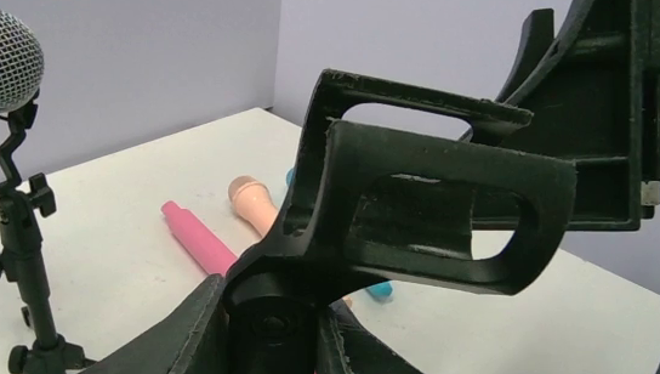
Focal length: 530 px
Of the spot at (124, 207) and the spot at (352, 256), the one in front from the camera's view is the spot at (352, 256).
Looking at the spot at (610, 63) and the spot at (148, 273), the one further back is the spot at (148, 273).
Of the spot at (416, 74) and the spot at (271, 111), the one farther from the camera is the spot at (271, 111).
